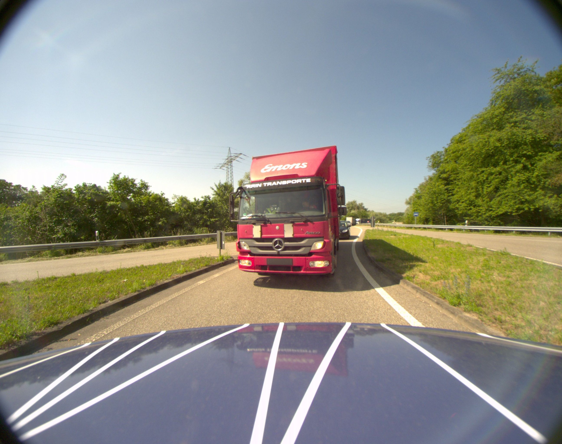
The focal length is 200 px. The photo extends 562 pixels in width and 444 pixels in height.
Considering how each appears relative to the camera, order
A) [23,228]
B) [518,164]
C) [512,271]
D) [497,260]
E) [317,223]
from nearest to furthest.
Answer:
[317,223] < [512,271] < [497,260] < [23,228] < [518,164]

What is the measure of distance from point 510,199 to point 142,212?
125ft

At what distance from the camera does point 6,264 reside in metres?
9.22

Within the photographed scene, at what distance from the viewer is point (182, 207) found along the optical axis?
66.3 ft

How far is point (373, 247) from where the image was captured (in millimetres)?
10394

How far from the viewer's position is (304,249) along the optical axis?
13.2 feet

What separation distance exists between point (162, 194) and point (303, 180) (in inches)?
739

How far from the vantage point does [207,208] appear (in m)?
24.9

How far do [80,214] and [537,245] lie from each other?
30.8 m

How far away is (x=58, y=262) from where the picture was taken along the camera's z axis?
9.61 metres

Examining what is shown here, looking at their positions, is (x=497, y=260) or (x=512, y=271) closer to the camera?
(x=512, y=271)

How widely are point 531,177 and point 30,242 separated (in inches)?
1697

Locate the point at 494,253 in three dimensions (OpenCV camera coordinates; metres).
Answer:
(8.95, 1.23, 8.33)

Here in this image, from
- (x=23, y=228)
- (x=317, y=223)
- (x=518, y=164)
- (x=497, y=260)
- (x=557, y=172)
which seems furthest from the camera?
(x=518, y=164)

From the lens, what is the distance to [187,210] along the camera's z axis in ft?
68.9

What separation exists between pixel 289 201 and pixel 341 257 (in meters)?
4.56

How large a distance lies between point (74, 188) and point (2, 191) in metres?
95.2

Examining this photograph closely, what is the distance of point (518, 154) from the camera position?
20.4 m

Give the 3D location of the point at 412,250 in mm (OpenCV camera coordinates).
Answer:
(6028, 1211, 9090)

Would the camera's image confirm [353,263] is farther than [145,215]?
No

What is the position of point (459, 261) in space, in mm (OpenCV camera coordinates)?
(5583, 1182, 6211)

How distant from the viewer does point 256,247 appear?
437cm
